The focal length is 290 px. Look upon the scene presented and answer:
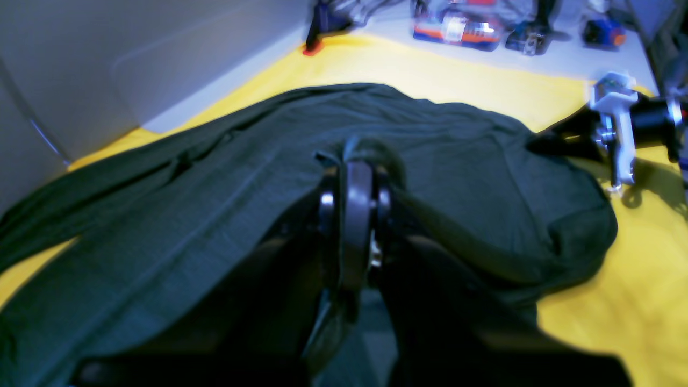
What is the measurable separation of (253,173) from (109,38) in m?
0.293

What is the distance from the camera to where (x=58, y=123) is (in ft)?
1.371

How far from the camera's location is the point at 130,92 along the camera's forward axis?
485 mm

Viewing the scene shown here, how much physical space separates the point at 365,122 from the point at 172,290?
38.1 cm

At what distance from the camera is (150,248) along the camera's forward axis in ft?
1.160

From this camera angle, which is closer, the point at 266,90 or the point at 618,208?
the point at 618,208

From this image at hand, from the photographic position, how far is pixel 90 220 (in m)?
0.386

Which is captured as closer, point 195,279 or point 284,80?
point 195,279

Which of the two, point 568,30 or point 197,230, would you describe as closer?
point 197,230

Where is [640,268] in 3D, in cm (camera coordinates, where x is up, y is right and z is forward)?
(-7.7, 31.4, 31.0)

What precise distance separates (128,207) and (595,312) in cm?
56.3

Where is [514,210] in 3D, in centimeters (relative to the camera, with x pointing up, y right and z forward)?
(-1.8, 21.5, 38.1)

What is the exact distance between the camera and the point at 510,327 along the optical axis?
54 millimetres

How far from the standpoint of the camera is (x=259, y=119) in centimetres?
54.1

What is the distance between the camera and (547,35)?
0.656m

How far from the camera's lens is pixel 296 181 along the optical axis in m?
0.430

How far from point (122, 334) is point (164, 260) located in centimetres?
8.2

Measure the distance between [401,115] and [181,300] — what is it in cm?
43.4

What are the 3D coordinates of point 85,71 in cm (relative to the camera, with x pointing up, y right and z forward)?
(18.4, -38.7, 42.0)

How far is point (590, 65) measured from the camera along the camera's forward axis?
60.4 cm

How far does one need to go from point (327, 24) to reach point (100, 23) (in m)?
0.487

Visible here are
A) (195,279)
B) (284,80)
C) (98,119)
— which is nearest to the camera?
(195,279)

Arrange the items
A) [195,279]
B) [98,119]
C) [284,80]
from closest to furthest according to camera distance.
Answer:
[195,279] < [98,119] < [284,80]
